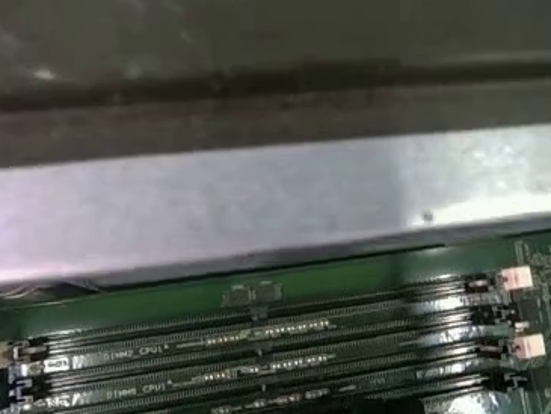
<question>what depth is the point at (329, 402) at</question>
<answer>About 17.9 cm from the camera.</answer>
<question>What is the depth value of the point at (533, 342)?</question>
<answer>The depth is 17.1 cm.</answer>
<question>I want to know how far the point at (507, 364) is from the camera.</question>
<answer>Its depth is about 17.8 cm.</answer>
